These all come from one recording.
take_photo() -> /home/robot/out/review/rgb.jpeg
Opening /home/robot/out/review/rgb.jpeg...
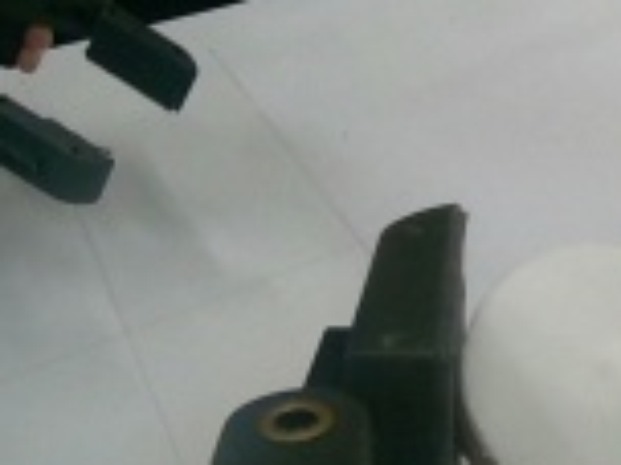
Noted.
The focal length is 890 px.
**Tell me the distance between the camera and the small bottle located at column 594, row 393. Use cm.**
8.0 centimetres

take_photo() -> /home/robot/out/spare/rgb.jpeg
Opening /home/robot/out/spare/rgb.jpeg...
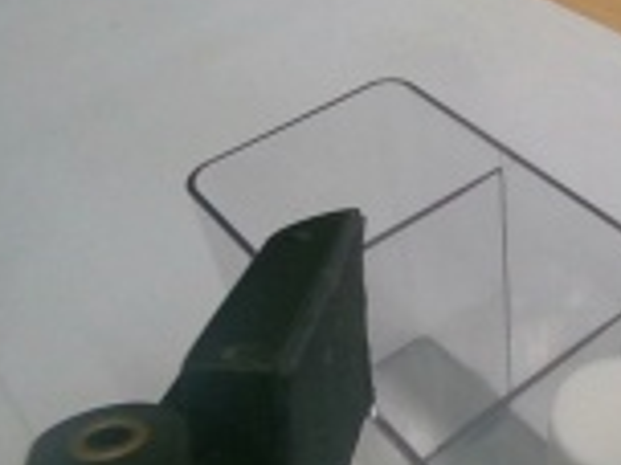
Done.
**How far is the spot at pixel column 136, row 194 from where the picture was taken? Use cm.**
37.8 centimetres

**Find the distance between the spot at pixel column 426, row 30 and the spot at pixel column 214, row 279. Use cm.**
18.1 centimetres

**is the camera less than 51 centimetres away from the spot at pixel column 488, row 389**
yep

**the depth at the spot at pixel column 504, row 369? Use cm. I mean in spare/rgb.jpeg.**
24.8 centimetres

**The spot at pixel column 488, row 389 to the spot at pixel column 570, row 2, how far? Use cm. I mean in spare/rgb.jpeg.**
28.6 centimetres

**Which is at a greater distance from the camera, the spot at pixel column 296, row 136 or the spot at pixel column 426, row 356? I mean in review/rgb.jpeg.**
the spot at pixel column 296, row 136

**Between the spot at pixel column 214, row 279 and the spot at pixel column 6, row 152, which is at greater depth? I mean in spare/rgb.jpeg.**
the spot at pixel column 6, row 152

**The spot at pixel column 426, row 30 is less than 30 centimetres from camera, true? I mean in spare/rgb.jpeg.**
nope

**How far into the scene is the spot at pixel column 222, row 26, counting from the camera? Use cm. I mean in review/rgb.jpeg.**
52.9 centimetres

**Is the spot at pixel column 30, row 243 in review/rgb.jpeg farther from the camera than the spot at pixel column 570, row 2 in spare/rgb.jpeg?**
nope

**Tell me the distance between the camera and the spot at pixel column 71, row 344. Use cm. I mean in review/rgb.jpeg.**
34.1 centimetres

